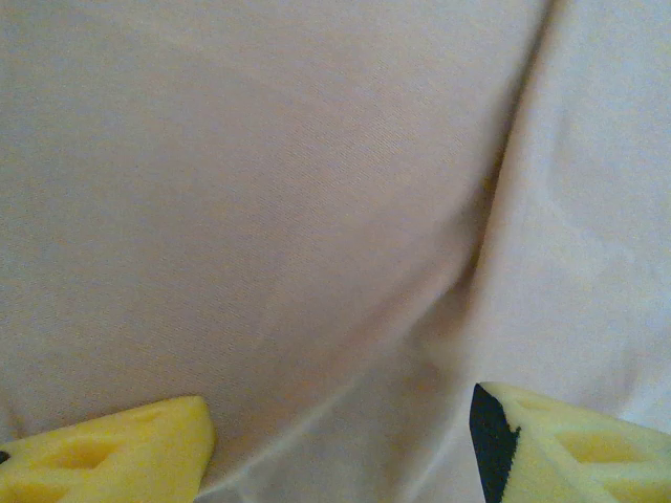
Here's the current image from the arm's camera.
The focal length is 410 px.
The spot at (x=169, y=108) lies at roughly 8.1 cm from the camera.
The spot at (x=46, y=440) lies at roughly 6.8 cm from the camera.
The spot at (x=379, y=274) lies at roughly 10.3 cm from the camera.
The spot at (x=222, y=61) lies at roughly 8.4 cm from the camera.
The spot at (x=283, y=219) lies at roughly 9.3 cm from the camera.
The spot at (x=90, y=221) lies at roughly 7.9 cm from the camera.
